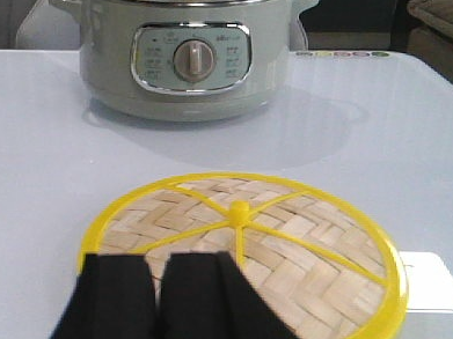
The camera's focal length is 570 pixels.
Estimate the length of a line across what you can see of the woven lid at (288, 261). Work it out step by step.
Physical span: about 21.1 cm
Endpoints: (133, 191), (403, 314)
Span in pixels = sqrt((403 - 133)^2 + (314 - 191)^2) = 297 px
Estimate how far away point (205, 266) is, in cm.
11.0
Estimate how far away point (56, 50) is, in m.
0.966
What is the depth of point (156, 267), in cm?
35.2
